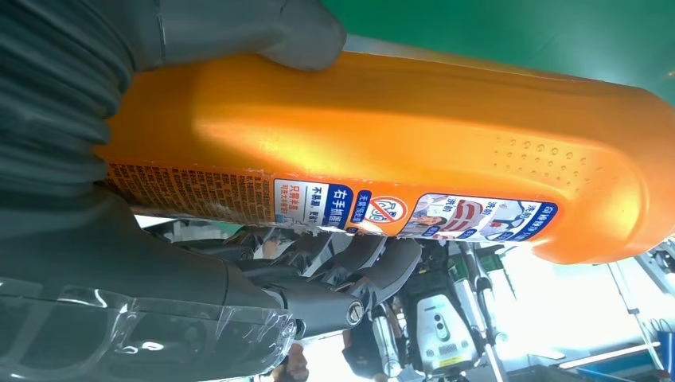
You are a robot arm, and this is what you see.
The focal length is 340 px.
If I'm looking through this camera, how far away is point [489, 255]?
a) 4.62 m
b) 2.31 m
b)
